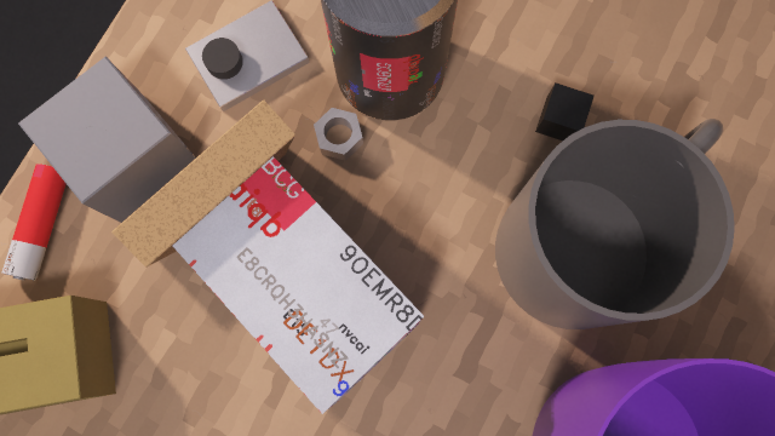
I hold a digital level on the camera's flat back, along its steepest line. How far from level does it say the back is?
11 degrees
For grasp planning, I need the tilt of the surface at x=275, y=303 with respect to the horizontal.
0 degrees
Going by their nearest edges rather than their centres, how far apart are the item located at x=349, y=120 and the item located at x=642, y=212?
9.3 cm
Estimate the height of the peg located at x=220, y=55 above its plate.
1.0 cm
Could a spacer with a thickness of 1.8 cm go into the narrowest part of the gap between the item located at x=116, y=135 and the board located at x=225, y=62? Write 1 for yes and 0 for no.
1
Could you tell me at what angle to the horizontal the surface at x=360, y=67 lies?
90 degrees
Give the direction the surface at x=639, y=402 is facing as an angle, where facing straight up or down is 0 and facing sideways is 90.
0 degrees
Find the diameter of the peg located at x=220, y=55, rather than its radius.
2.2 cm
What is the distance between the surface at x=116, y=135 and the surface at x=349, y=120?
12.8 cm
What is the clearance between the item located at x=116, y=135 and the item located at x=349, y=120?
7.2 cm
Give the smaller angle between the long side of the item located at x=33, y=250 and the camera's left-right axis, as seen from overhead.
78 degrees
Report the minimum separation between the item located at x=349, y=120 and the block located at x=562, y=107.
10.3 cm
